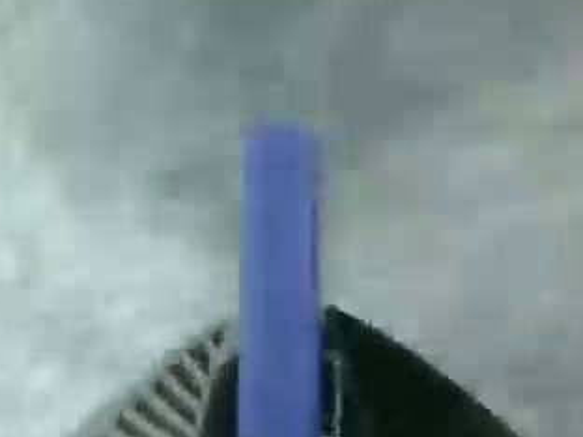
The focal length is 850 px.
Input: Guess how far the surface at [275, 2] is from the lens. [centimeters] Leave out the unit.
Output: 11.2
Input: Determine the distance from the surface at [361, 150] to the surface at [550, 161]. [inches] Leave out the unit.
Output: 1.1
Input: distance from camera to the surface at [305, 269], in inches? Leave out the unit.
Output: 4.7
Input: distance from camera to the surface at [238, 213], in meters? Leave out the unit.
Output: 0.131
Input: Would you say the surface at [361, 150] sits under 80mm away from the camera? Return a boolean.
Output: false
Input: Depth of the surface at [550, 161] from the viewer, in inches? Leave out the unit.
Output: 5.0
